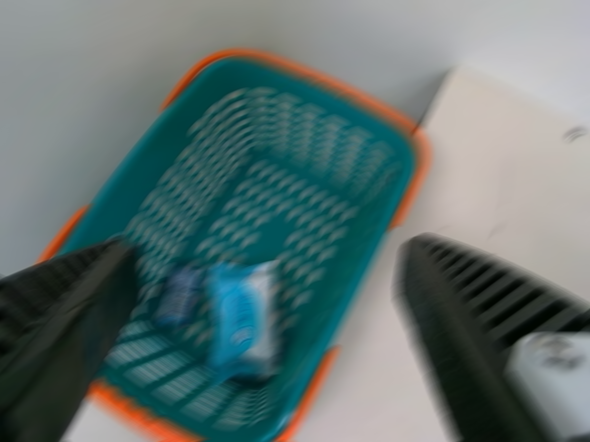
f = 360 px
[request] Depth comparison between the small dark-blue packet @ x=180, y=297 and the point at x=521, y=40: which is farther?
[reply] the small dark-blue packet @ x=180, y=297
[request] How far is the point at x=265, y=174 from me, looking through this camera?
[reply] 57.7 cm
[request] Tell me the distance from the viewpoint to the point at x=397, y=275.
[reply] 38.9 cm
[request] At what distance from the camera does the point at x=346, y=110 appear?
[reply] 41.8 cm
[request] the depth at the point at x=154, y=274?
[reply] 48.0 cm
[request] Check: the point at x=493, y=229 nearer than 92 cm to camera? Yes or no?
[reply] yes
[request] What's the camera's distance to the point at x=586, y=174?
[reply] 42.7 cm
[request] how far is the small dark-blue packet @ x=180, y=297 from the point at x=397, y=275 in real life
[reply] 28.9 cm
